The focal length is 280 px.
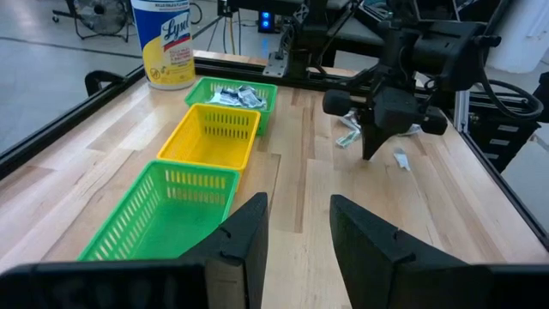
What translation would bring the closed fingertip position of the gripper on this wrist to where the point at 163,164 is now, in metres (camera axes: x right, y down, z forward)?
(-0.149, -0.010, 0.229)

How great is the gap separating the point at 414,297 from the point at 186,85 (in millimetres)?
652

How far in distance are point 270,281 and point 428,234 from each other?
0.218 metres

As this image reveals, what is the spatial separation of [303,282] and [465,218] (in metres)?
0.261

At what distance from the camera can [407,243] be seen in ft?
0.220

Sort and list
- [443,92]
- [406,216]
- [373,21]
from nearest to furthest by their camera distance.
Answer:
[406,216] → [443,92] → [373,21]

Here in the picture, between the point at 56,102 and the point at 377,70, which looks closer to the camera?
the point at 377,70

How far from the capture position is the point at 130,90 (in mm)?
596

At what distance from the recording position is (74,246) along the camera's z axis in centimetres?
30.2

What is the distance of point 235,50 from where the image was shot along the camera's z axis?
130.9 centimetres

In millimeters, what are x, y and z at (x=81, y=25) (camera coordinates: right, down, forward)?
(-2636, -1778, 3710)

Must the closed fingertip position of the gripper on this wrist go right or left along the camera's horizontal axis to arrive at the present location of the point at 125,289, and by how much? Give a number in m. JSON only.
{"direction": "left", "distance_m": 0.030}

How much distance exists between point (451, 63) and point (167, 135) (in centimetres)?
43.0

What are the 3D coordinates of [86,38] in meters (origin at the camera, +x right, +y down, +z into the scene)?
(-2.402, -1.494, 3.457)

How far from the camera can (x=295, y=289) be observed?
0.288 meters

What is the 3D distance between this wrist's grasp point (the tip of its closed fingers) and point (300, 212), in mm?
269

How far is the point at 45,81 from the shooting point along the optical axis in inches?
98.47

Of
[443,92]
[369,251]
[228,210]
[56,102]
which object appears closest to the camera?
[369,251]

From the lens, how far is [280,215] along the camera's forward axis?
36.5 centimetres

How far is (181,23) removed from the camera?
1.814ft

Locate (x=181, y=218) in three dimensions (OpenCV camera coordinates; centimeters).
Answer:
(-11.9, 7.6, 34.4)

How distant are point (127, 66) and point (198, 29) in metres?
1.103

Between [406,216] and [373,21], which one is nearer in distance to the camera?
[406,216]

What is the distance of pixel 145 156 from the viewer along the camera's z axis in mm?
433

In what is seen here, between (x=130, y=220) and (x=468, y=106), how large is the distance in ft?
2.424

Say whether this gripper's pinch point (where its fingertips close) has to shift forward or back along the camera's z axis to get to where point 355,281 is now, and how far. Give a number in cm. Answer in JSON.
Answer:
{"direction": "back", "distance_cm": 2.9}
